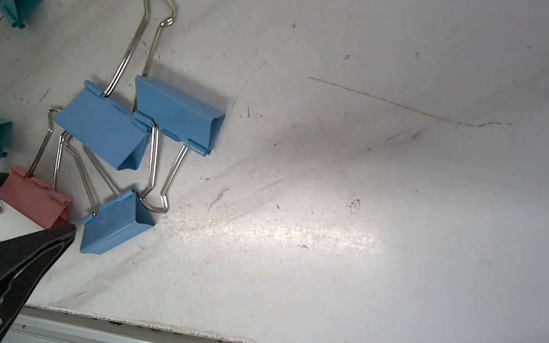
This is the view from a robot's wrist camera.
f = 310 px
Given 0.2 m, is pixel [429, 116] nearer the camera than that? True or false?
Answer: true
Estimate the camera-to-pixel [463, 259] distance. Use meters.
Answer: about 0.172 m
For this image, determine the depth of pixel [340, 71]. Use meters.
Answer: about 0.167 m
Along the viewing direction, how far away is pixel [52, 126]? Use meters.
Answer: about 0.207 m
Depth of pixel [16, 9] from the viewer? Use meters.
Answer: about 0.188 m
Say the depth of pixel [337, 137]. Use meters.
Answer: about 0.173 m
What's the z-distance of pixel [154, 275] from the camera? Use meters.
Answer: about 0.214 m
